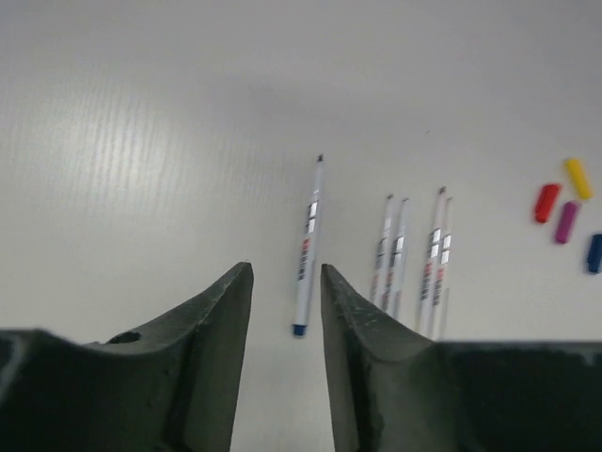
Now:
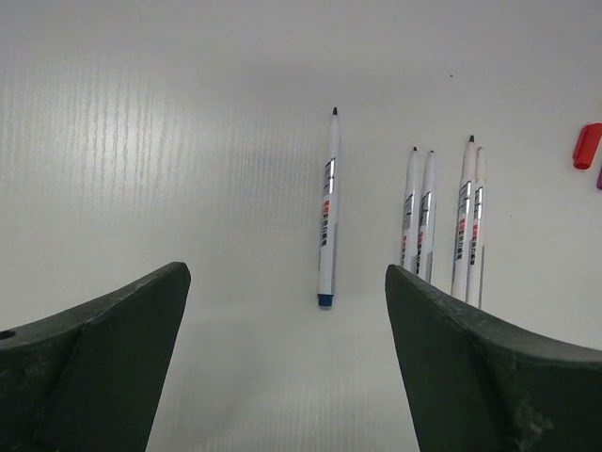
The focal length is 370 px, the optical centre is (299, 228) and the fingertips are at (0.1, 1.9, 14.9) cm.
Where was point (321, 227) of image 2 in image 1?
[299, 262]
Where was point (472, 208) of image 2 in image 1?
[439, 253]
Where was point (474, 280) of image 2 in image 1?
[436, 319]
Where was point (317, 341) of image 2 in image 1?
[289, 368]
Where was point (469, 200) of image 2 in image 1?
[437, 246]
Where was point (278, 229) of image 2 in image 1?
[261, 262]
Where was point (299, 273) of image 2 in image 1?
[277, 304]
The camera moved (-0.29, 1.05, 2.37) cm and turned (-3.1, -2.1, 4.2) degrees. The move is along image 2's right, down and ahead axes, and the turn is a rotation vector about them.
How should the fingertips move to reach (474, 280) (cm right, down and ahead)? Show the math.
In image 1: (436, 319)
Lens distortion: small, but the parallax is too slight for a reliable depth
Estimated depth ~ 25.9 cm
Right of the camera = (x - centre x) * depth / focal length = (474 - 299) * 25.9 / 370 = 12.2 cm
Down from the camera = (y - centre y) * depth / focal length = (280 - 228) * 25.9 / 370 = 3.6 cm
From the fingertips = (right, down, depth) - fingertips = (12.2, 3.6, 25.9) - (0.1, 1.9, 14.9) = (12.1, 1.7, 11.0) cm
Between the fingers? no
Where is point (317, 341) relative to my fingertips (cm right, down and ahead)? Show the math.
In image 1: (289, 368)
Lens distortion: small
With the camera's turn undone = (289, 368) rotated by (3.1, 2.1, -4.2) degrees = (312, 345)
Disparity in x = 312 - 317 = -5 px, too small to triangulate
Estimated depth ~ 23.5 cm
Right of the camera = (x - centre x) * depth / focal length = (317 - 299) * 23.5 / 370 = 1.1 cm
Down from the camera = (y - centre y) * depth / focal length = (341 - 228) * 23.5 / 370 = 7.2 cm
From the fingertips = (right, down, depth) - fingertips = (1.1, 7.2, 23.5) - (0.1, 1.9, 14.9) = (1.0, 5.3, 8.6) cm
Between the fingers? no
